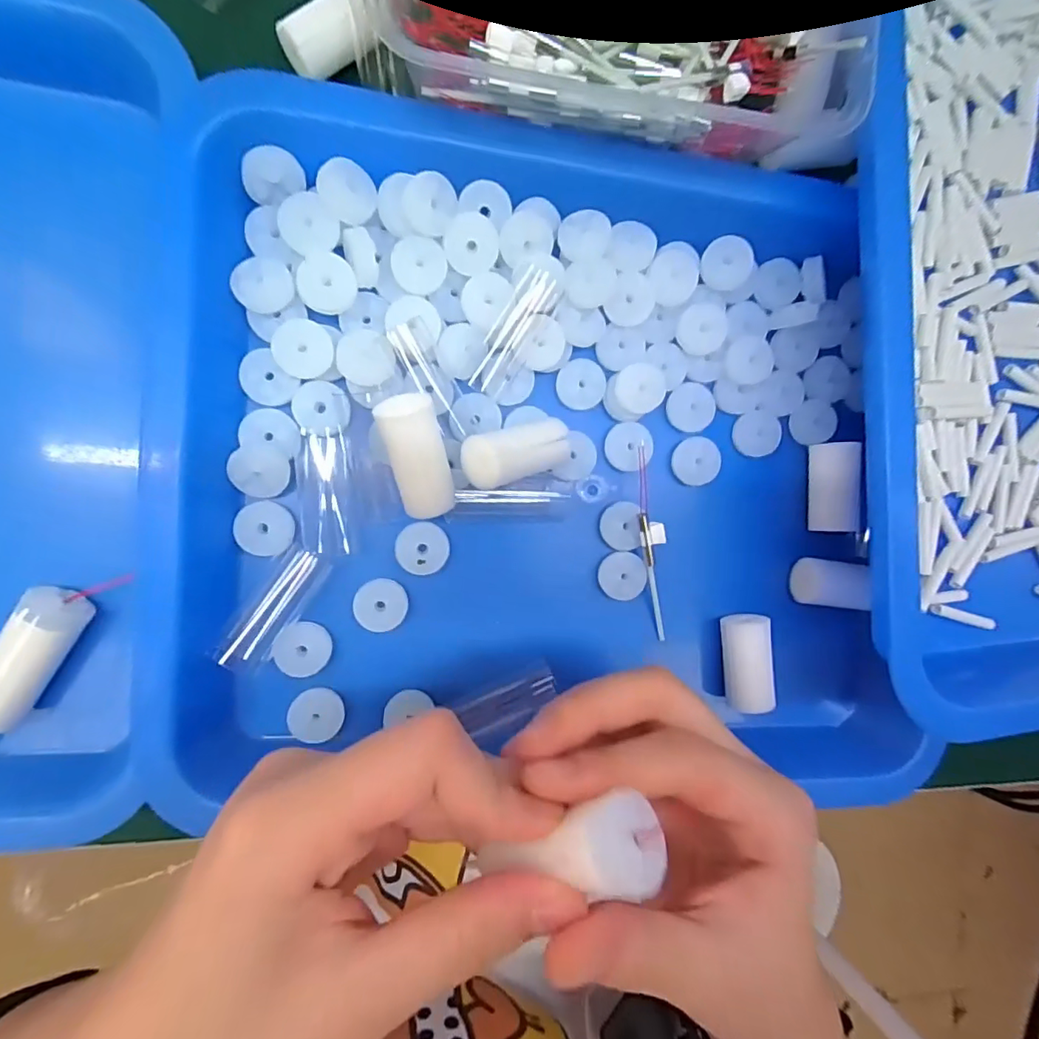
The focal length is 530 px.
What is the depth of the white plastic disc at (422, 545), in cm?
21.4
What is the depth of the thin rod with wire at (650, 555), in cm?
22.8
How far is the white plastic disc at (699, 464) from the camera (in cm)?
23.3
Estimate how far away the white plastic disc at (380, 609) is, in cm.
21.3
